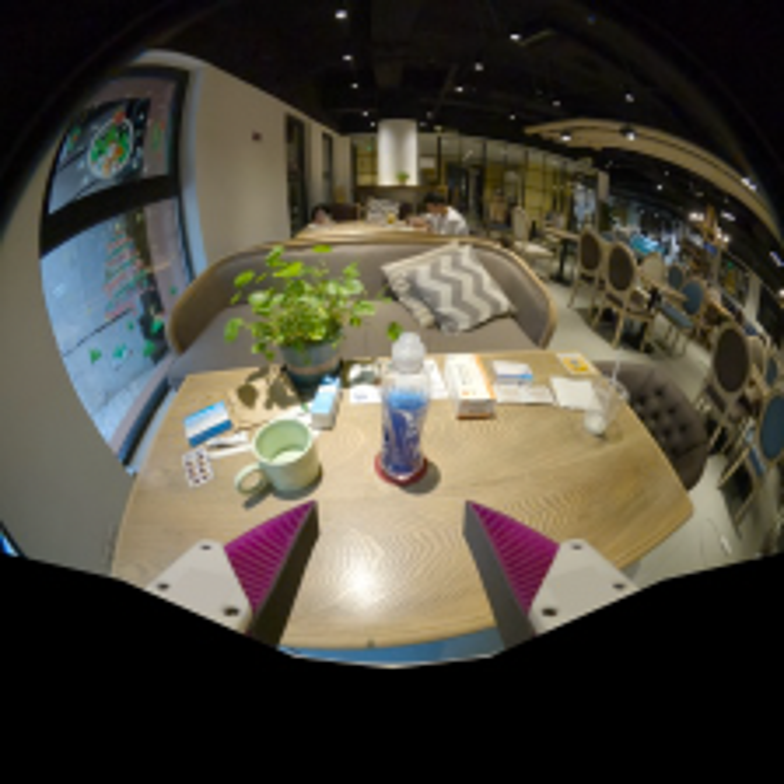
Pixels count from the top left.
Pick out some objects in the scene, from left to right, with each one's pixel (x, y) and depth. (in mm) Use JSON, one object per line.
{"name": "gray sofa", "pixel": [197, 320], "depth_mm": 1273}
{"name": "white pill blister pack", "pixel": [197, 467], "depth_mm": 481}
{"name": "blue and white box", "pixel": [211, 421], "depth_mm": 547}
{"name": "green mug", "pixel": [285, 453], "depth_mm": 514}
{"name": "potted green plant", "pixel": [302, 313], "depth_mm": 549}
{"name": "blue and white box", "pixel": [323, 404], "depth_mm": 572}
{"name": "clear plastic bottle", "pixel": [404, 386], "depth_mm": 369}
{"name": "gray chevron pillow", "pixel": [460, 292], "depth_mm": 1340}
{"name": "orange and white box", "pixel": [470, 390], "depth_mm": 590}
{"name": "wooden chair", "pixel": [593, 253], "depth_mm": 2360}
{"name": "clear drinking glass", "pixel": [610, 397], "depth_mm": 500}
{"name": "wooden chair", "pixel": [621, 295], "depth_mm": 2074}

